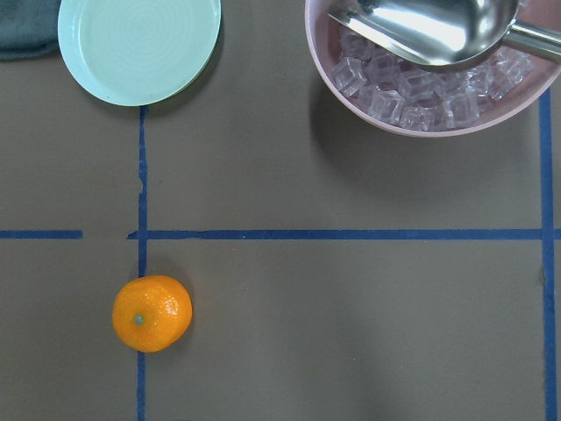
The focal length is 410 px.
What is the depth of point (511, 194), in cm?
38.0
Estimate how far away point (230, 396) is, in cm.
41.9
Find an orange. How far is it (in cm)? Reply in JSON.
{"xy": [152, 309], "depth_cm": 37.9}
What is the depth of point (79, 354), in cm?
44.9
